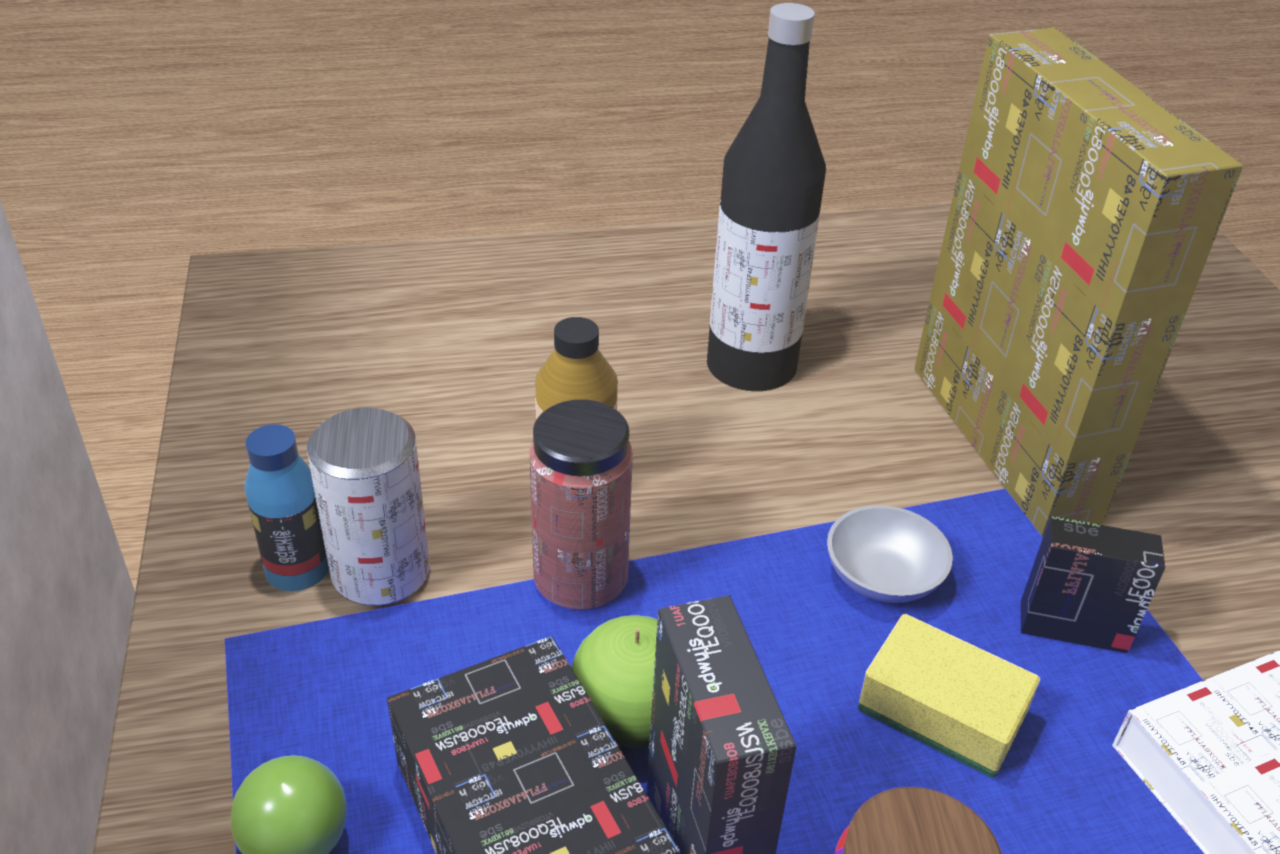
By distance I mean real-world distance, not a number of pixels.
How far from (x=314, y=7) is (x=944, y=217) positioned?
2.667 metres

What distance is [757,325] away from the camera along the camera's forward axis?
3.165 ft

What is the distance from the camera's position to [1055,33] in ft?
2.787

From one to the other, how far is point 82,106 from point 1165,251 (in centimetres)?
280.2

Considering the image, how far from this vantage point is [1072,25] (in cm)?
349.2

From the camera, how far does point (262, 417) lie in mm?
962

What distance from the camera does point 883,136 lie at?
2.941 m

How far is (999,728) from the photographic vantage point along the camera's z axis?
71.6cm

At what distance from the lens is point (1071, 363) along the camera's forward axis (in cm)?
81.8

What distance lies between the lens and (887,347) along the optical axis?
1.059 m

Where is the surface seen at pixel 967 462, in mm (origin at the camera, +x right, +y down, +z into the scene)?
(251, 27, 950)

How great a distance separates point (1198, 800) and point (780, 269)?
455mm

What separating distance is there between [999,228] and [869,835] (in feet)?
1.604

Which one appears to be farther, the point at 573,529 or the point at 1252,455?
the point at 1252,455

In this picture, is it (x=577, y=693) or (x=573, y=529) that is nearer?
(x=577, y=693)

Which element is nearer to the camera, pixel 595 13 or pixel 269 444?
pixel 269 444

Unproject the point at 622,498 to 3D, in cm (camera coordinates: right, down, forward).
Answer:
(-1.1, 4.4, 76.9)
